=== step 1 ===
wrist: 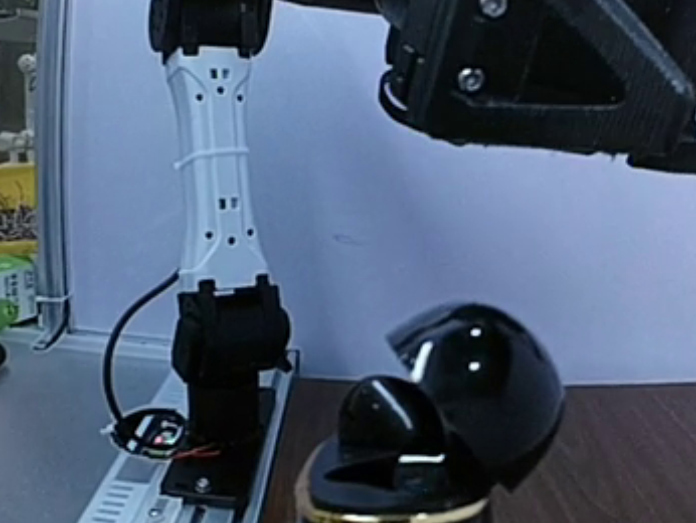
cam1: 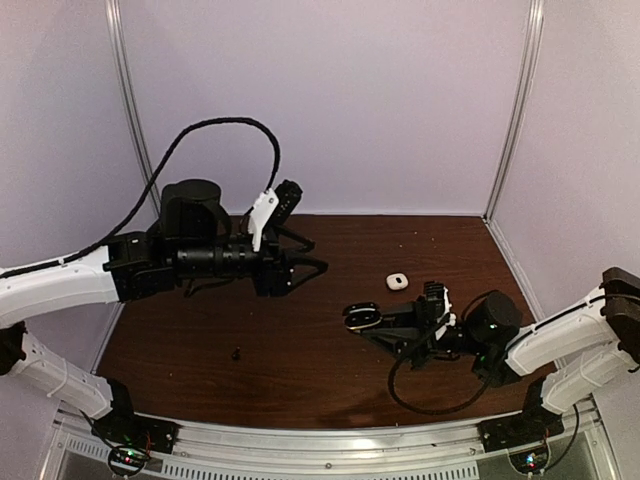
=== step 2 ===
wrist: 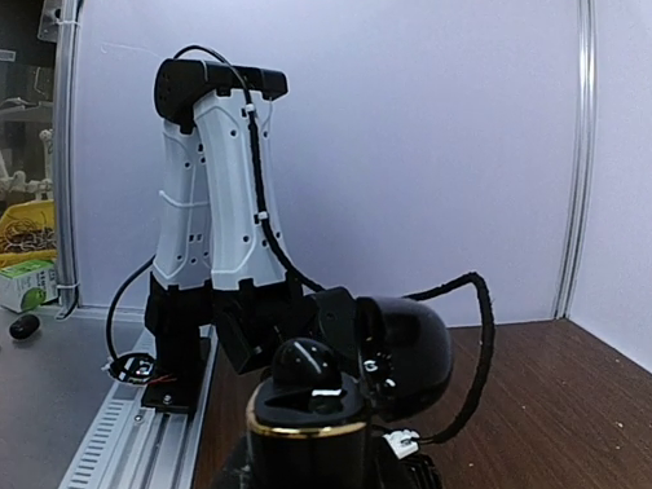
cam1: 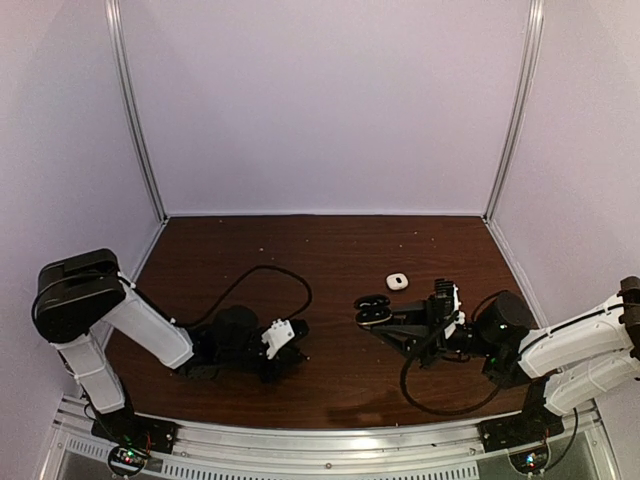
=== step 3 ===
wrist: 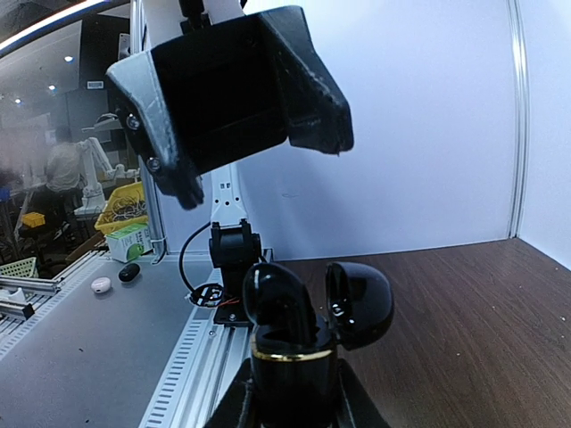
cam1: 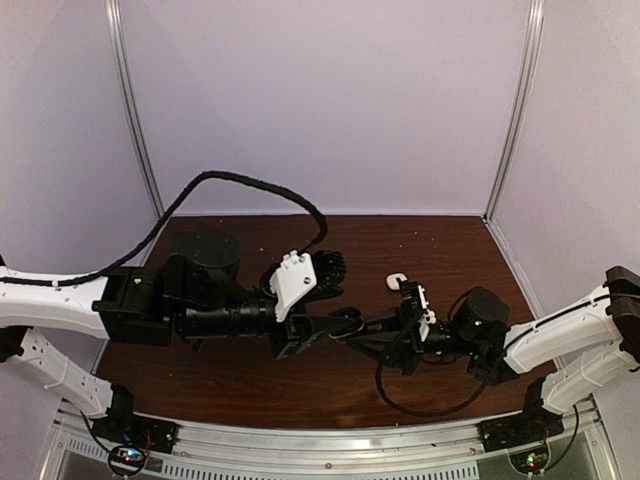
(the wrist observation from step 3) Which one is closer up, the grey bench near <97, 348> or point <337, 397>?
Point <337, 397> is the nearer one.
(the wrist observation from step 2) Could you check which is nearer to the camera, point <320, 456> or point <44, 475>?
Going with point <320, 456>.
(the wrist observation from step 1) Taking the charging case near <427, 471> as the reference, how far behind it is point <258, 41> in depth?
Looks like 46.7 centimetres.
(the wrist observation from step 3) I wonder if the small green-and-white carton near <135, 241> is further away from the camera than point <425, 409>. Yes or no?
yes
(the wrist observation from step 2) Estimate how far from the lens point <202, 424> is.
Roughly 47.0 centimetres from the viewpoint.
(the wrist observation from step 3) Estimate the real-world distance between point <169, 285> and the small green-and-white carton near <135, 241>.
Just about 22.3 centimetres.
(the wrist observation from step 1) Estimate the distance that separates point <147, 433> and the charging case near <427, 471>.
About 56.1 centimetres, straight-line.
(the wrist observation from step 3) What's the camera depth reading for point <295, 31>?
The camera is 9.9 centimetres from point <295, 31>.
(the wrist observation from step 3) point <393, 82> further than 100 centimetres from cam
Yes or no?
no
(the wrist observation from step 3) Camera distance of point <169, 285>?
Roughly 60.6 centimetres from the viewpoint.
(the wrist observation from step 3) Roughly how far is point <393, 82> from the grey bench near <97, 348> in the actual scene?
Just about 81.4 centimetres.
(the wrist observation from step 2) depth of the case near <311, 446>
6.2 centimetres from the camera.
